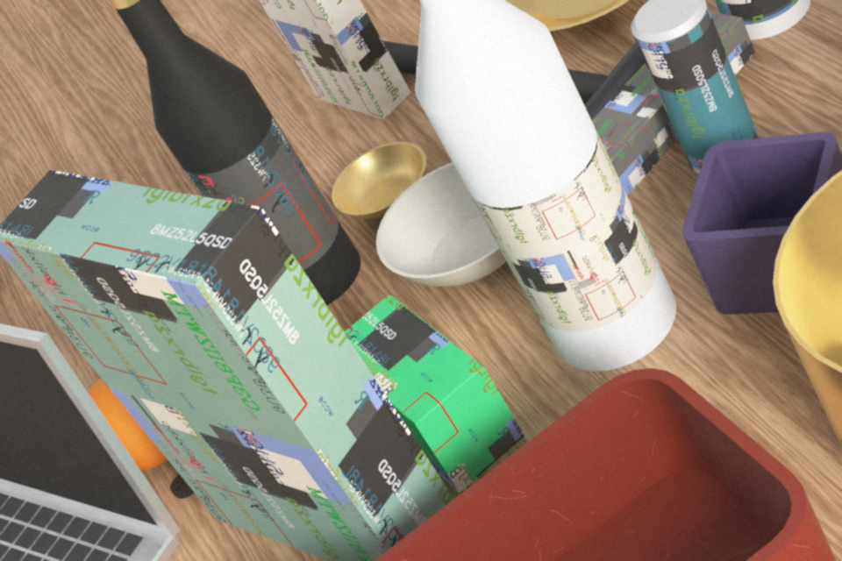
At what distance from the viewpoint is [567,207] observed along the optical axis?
104.5 cm

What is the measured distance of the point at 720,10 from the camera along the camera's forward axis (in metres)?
1.32

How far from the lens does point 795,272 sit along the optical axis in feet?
3.25

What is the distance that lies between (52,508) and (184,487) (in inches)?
4.26

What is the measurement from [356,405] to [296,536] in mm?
159

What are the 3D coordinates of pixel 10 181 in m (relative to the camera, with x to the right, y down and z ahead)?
(-0.396, -0.095, 1.652)

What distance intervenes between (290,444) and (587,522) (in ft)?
0.61

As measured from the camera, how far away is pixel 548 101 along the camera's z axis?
1005 millimetres

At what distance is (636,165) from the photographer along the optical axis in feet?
4.09

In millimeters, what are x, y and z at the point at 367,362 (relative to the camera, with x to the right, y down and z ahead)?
(-35, 54, 1131)

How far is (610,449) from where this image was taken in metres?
1.02

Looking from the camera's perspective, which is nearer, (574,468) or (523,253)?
(574,468)

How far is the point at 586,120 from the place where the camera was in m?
1.04

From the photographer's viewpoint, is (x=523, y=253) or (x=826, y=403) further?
(x=523, y=253)

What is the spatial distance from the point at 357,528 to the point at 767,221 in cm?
35.7

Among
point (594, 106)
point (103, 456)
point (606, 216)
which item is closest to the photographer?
point (606, 216)

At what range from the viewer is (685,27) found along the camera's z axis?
1137mm
